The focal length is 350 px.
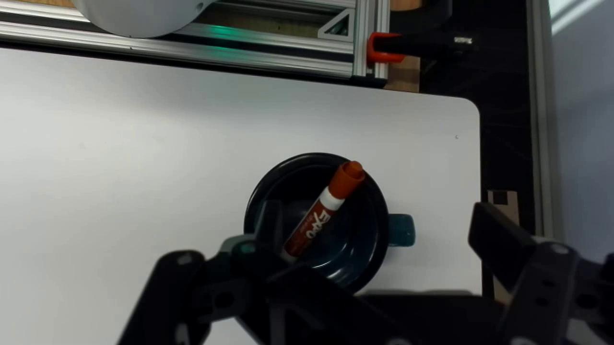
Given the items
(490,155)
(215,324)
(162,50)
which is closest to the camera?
(215,324)

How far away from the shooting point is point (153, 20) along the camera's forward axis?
0.32 metres

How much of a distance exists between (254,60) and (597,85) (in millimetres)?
1052

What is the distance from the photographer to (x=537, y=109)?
1.16 metres

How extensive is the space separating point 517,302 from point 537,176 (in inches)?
49.24

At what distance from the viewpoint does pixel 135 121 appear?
33.1 cm

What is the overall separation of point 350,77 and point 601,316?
11.43 inches

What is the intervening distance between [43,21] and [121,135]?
132 mm

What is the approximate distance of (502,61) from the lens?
1.21 meters

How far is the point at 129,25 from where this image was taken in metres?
0.32

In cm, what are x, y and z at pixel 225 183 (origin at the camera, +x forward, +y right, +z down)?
(33.0, -7.9, 0.9)

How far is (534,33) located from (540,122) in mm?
318

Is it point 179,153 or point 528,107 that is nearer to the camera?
point 179,153

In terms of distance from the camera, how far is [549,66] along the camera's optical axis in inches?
44.95

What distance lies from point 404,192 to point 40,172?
1.104 feet

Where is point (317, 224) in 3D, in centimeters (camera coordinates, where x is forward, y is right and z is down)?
(26.2, 0.6, 3.8)

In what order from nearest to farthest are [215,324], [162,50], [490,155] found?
1. [215,324]
2. [162,50]
3. [490,155]

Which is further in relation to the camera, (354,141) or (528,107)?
(528,107)

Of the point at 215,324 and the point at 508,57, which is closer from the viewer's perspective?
the point at 215,324

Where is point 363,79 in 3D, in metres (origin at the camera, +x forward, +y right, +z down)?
(0.359, 0.055, -0.096)

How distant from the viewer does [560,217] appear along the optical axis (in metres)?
1.05

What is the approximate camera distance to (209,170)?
0.33 metres

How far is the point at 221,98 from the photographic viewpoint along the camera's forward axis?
0.34 m
